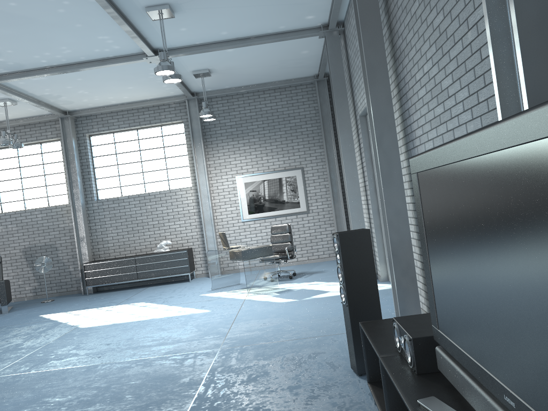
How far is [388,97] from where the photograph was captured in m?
4.45

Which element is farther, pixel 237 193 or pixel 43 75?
pixel 237 193

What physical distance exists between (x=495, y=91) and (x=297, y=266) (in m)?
8.40

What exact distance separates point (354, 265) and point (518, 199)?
7.95ft

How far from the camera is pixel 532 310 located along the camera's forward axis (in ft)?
3.47

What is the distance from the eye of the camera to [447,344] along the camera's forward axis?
1.74 metres

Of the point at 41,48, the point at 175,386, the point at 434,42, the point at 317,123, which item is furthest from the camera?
the point at 317,123

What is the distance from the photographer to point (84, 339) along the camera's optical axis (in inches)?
232

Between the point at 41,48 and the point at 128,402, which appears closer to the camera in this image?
the point at 128,402

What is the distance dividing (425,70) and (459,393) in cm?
269

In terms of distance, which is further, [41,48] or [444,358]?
[41,48]

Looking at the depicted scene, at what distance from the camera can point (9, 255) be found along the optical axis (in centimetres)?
1065

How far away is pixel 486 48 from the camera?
2.59 metres

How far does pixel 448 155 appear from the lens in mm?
1459

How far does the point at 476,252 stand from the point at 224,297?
6477 mm

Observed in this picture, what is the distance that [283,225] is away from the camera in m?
8.84

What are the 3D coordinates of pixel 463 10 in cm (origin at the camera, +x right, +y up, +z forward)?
(112, 116, 282)

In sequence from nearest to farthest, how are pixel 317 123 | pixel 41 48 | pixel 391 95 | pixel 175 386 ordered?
pixel 175 386 < pixel 391 95 < pixel 41 48 < pixel 317 123

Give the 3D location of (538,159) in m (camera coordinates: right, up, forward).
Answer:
(0.53, 0.09, 0.95)

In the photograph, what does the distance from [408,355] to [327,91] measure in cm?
854

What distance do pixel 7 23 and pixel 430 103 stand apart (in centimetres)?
523

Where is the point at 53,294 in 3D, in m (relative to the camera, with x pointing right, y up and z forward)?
(-4.91, -1.99, 10.59)

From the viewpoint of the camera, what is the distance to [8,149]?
10.9 m
